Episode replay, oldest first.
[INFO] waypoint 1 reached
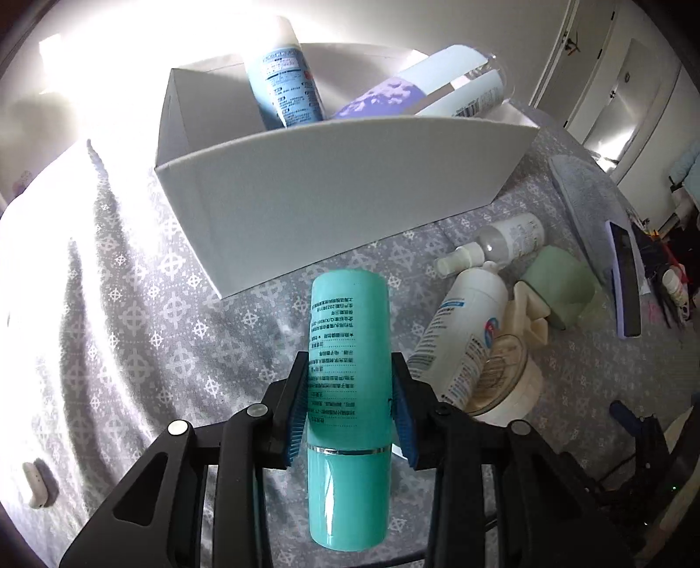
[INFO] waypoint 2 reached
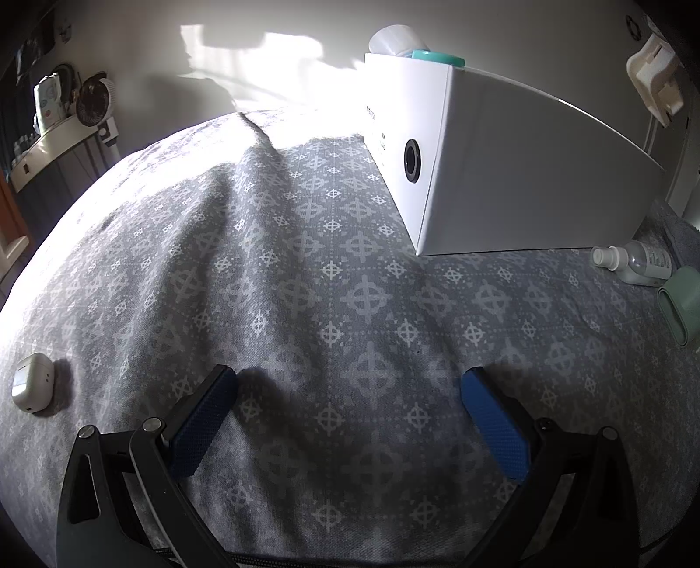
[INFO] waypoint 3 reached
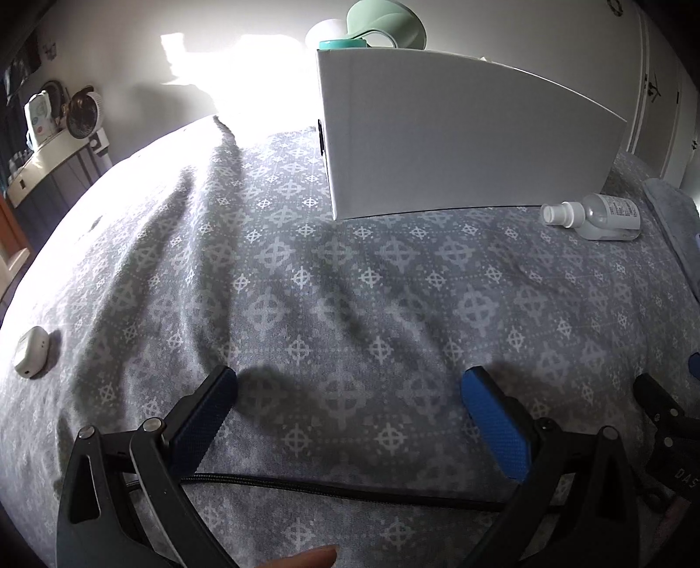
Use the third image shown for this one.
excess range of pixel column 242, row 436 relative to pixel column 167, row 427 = 1.4in.
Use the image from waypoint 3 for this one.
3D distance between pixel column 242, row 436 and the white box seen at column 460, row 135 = 7.6in.
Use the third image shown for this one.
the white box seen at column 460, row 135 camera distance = 5.2in.
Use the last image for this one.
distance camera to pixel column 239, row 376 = 4.5in.
